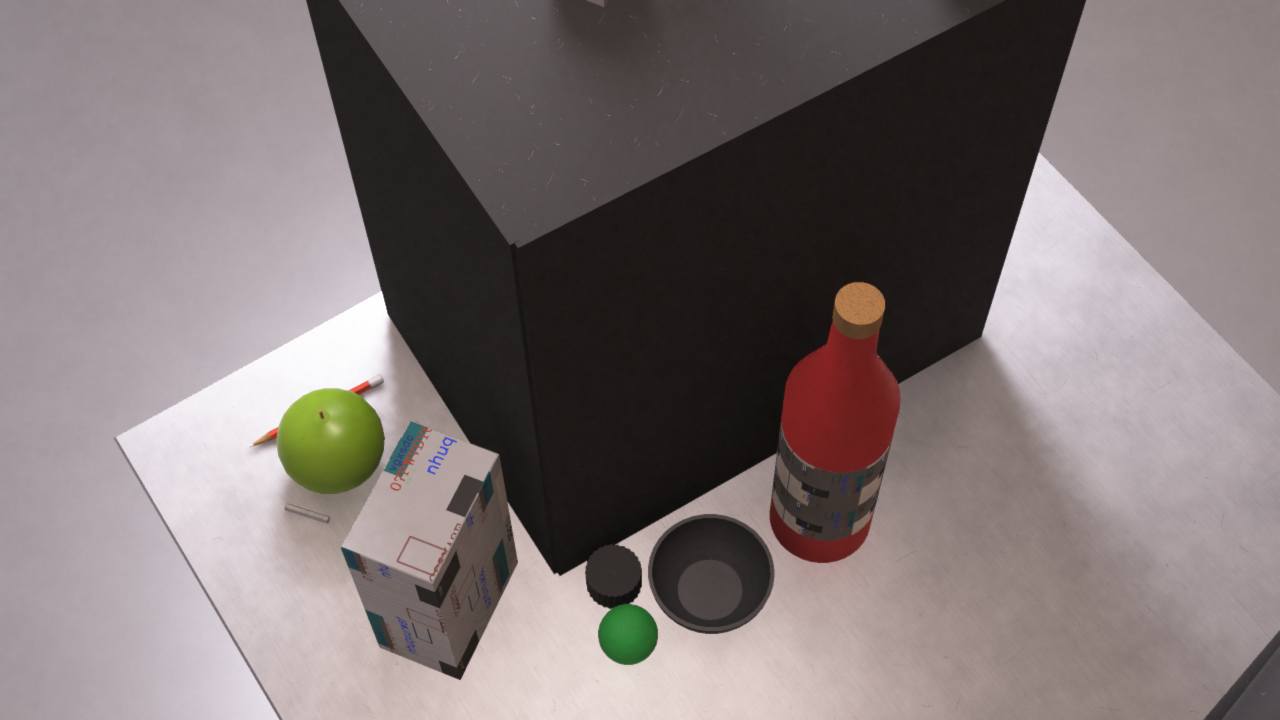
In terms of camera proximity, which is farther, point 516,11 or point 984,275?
point 984,275

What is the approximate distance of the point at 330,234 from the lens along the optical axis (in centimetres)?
226.0

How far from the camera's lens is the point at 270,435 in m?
1.331

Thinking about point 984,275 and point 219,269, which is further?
point 219,269

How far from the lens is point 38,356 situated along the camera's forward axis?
2.172 m

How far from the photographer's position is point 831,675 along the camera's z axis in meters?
1.238

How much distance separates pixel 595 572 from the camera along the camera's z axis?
125.5 centimetres

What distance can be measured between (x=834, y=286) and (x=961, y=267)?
140mm

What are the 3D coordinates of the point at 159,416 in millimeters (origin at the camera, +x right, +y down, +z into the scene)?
(-373, 44, 1349)

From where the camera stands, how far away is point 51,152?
7.650ft

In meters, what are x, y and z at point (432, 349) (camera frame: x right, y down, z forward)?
(-0.153, -0.008, 1.281)

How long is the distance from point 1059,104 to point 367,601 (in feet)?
4.899

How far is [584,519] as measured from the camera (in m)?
1.223

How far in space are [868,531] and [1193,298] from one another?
3.528ft

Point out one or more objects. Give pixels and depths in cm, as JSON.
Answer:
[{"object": "box", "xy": [433, 549], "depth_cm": 109.7}]

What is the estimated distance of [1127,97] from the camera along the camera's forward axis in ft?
7.743

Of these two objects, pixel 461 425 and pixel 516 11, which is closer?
pixel 516 11

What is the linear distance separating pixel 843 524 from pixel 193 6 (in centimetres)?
158.2
